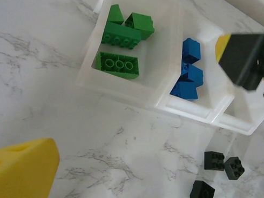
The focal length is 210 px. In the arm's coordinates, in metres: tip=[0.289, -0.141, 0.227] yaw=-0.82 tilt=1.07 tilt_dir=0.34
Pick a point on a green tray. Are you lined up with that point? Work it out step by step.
Green tray: pixel (154, 64)
Spot straight below the gripper: (61, 165)
Error right in the picture ≈ 0.106 m
Error up in the picture ≈ 0.160 m
Picture right, in the arm's axes = (cos(yaw), sin(yaw)) = (cos(-0.82), sin(-0.82)) = (0.682, -0.731)
Picture up, in the arm's axes = (-sin(yaw), cos(yaw)) = (0.731, 0.682)
Move = error right × picture right + error up × picture up = 0.106 × (0.682, -0.731) + 0.160 × (0.731, 0.682) = (0.189, 0.032) m
Target = tip + move = (0.289, -0.141) + (0.189, 0.032) = (0.478, -0.109) m
Distance to move = √(0.189² + 0.032²) = 0.192 m
Lined up (within 0.02 m)? 0.192 ≥ 0.02, so no
